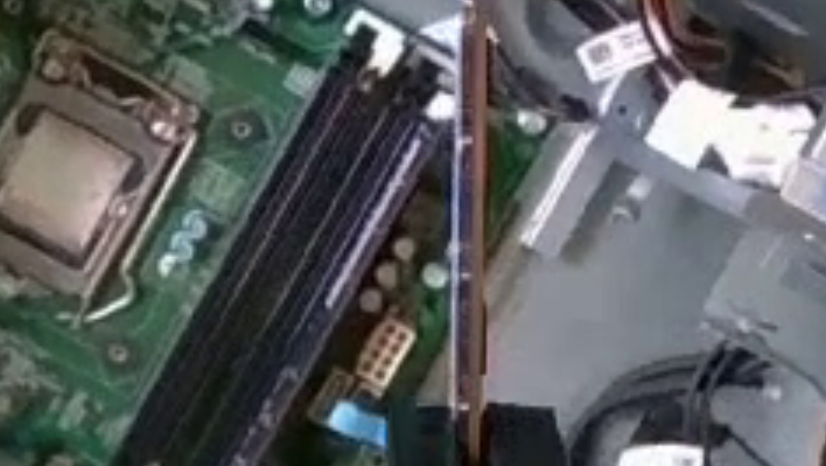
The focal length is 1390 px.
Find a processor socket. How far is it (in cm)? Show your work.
Position in the image: (92, 145)
Edges: (23, 275), (127, 72)
Apparent span = sqrt((127 - 23)**2 + (275 - 72)**2) = 228 px
True span ~ 6.6 cm
Depth = focal length * true span / apparent span = 1390 * 6.6 / 228 = 40.2 cm
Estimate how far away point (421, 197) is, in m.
0.402
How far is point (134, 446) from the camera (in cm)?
40.3
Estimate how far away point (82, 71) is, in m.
0.398
